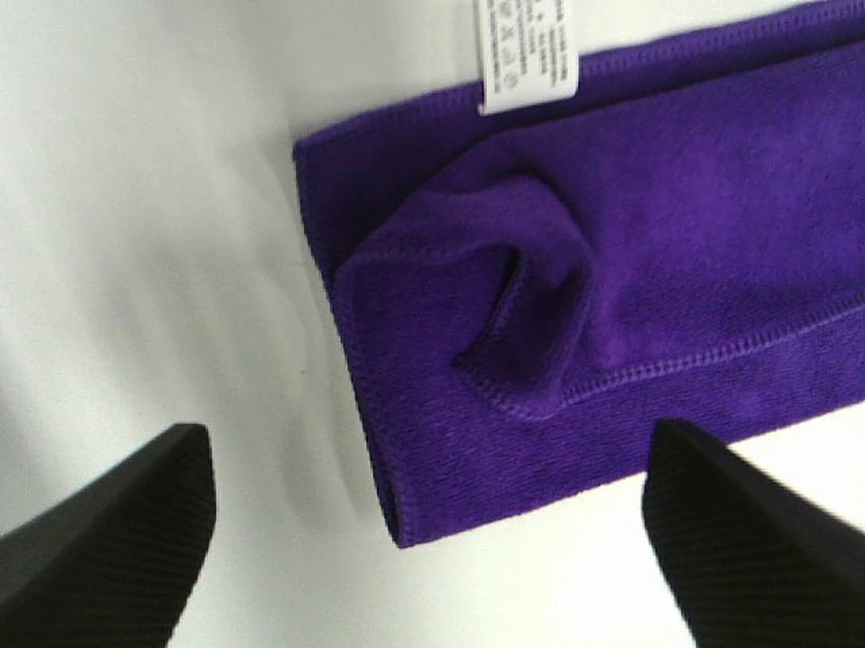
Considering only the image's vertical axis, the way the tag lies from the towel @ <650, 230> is up.
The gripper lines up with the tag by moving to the right.
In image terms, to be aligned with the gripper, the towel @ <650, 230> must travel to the left.
